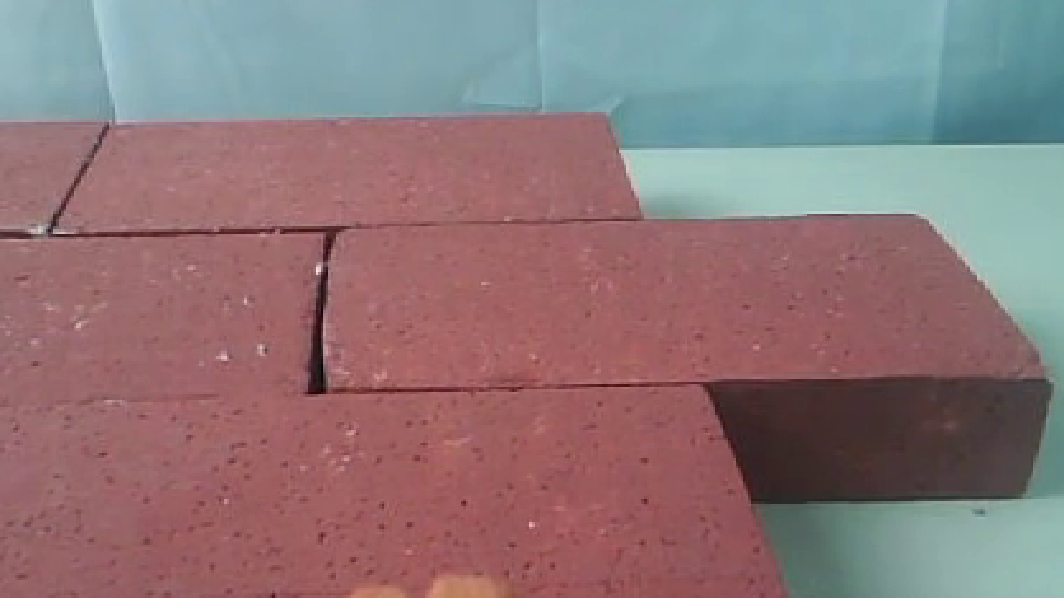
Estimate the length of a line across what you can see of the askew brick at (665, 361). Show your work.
Actual span ≈ 23.3 cm
Opposite edges: (327, 371), (1034, 352)
Span in pixels = √((1034 − 327)² + (371 − 352)²) = 707 px
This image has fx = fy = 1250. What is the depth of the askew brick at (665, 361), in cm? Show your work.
Distance from the camera = focal length × actual span / span in pixels = 1250 × 23.3 / 707 = 41.2 cm
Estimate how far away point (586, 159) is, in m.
0.551
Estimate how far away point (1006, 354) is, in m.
0.415
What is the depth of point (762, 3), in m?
0.676
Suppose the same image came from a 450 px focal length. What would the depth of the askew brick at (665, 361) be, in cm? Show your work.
Distance from the camera = focal length × actual span / span in pixels = 450 × 23.3 / 707 = 14.8 cm
